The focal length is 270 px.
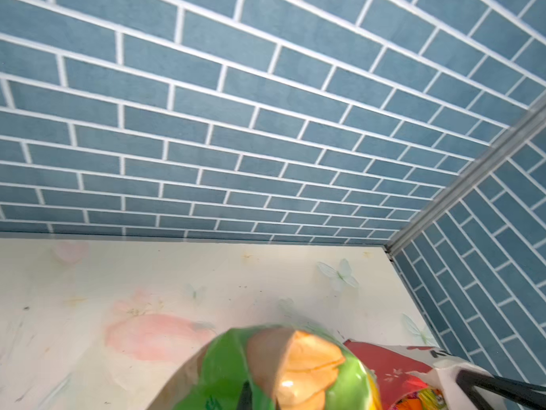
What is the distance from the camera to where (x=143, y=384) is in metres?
0.355

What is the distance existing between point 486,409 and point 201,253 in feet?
1.549

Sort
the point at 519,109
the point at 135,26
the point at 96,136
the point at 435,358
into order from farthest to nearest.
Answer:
the point at 519,109 > the point at 96,136 > the point at 135,26 > the point at 435,358

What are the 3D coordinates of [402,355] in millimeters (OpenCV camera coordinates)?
(151, 166, 306)

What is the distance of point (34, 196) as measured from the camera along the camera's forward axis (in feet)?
1.331

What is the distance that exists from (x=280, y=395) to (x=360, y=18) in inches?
16.98

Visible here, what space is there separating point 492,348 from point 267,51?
754mm

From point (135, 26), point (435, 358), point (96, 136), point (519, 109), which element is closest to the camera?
point (435, 358)

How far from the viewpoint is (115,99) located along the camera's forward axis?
35.8 centimetres

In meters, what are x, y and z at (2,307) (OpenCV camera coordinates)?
(-0.397, 0.139, 0.350)

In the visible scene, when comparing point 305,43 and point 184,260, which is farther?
point 184,260

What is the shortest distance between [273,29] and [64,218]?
44.1cm

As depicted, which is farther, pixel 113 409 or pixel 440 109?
pixel 440 109

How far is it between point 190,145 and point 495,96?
0.579 m

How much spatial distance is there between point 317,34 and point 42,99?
0.359 m

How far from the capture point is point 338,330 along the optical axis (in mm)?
558

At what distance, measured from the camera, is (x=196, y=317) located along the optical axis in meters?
0.452

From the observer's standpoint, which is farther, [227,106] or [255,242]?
[255,242]

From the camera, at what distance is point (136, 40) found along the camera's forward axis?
326mm

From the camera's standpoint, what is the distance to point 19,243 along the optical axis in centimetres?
41.4

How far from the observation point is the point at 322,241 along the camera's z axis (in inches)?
29.61

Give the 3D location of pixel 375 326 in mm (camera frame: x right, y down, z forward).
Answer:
(236, 267, 607)

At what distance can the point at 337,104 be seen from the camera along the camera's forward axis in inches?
18.38
